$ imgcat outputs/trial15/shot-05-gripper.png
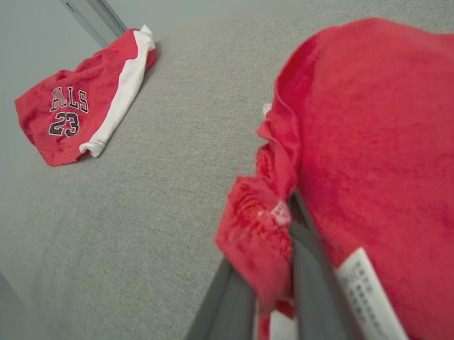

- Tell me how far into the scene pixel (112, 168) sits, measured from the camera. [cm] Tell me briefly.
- 26.6 cm.
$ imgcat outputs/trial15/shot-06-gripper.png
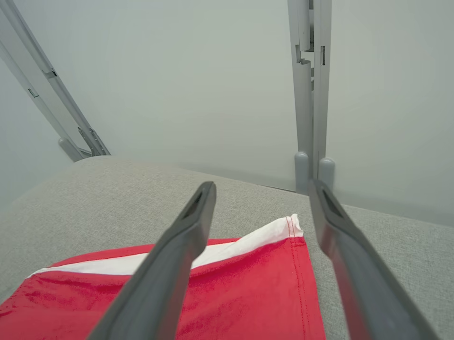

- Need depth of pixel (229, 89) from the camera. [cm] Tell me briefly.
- Looks like 60.4 cm.
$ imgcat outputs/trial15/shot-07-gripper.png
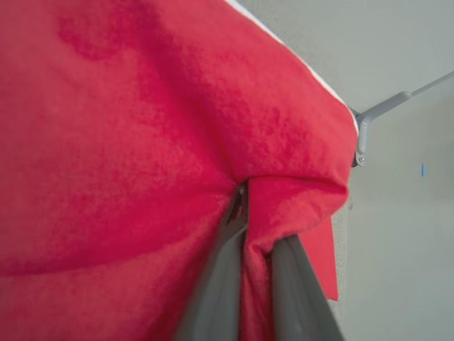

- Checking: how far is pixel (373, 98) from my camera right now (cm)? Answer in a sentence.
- Its depth is about 71.9 cm.
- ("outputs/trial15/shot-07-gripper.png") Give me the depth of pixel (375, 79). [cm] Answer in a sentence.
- I'd say 65.0 cm.
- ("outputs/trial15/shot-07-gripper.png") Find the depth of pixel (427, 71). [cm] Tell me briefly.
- Around 58.4 cm.
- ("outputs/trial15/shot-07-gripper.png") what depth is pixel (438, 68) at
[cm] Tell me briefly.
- Roughly 56.9 cm from the viewpoint.
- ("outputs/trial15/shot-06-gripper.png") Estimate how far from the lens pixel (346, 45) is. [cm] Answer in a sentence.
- I'd estimate 39.4 cm.
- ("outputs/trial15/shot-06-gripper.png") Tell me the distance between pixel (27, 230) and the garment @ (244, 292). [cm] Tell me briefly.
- Around 37.0 cm, point to point.
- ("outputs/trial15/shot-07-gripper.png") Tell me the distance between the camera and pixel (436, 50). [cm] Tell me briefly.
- Looks like 52.5 cm.
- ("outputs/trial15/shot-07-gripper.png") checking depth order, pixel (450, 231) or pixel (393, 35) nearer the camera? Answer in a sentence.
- Pixel (393, 35) is nearer.
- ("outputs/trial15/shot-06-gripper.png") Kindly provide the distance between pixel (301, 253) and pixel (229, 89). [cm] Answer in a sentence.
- They're about 46.5 cm apart.
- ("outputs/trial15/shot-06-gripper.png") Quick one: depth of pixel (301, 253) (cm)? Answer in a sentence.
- The depth is 26.0 cm.
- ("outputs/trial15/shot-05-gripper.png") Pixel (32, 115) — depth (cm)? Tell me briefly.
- Somewhere near 36.3 cm.
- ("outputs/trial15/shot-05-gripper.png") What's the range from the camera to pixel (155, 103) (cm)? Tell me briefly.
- Approximately 29.7 cm.
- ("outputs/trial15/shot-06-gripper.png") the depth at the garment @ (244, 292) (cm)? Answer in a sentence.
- The depth is 24.1 cm.
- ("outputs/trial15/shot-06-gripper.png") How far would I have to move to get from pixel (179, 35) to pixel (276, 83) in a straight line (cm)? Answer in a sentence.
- I'd say 26.9 cm.
